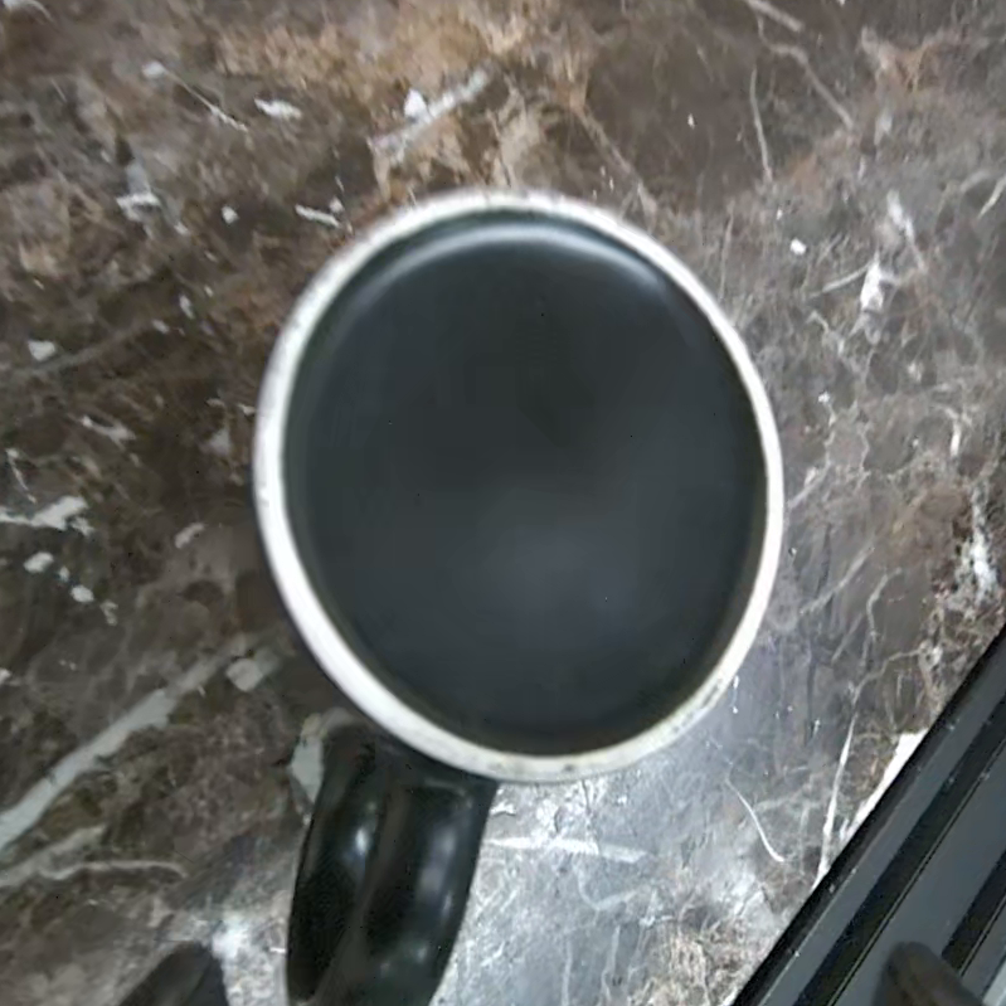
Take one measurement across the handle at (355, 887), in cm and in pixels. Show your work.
Physical size ≈ 2.7 cm
Edge pixels: (296, 872), (464, 915)
Size in the image = √((464 - 296)² + (915 - 872)²) = 173 px
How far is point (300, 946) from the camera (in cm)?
12.6
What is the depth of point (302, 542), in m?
0.11
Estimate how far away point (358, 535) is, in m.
0.11
